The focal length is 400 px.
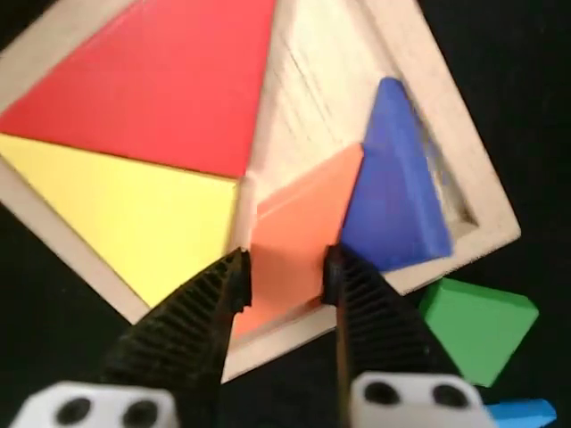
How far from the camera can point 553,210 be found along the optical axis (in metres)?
0.122

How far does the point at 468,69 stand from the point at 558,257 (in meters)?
0.069

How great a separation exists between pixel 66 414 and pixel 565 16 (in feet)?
0.456

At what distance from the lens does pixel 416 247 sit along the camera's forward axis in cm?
9.3

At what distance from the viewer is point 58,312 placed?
0.139 m

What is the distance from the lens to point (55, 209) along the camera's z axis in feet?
0.385

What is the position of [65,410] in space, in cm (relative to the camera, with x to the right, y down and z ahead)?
(-3.7, 3.5, 7.0)

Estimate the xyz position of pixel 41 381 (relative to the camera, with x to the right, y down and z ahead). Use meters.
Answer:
(-0.090, 0.065, 0.153)

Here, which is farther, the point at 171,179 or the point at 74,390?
the point at 171,179

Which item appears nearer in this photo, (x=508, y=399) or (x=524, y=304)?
(x=524, y=304)

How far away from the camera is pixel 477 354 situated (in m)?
0.134

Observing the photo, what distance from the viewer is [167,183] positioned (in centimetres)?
11.3

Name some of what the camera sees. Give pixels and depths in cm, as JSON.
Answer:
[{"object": "dark blue triangle", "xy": [393, 197], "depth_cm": 10.0}, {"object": "tray", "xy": [428, 99], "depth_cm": 10.3}, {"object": "red triangle", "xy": [170, 80], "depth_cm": 10.1}, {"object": "yellow triangle", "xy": [135, 224], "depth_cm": 11.9}]

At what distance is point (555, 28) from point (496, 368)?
10.5 cm

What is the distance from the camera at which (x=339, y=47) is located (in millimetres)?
101

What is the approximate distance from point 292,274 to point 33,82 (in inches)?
3.47

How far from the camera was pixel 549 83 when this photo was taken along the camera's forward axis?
0.106 metres

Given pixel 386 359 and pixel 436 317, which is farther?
pixel 436 317
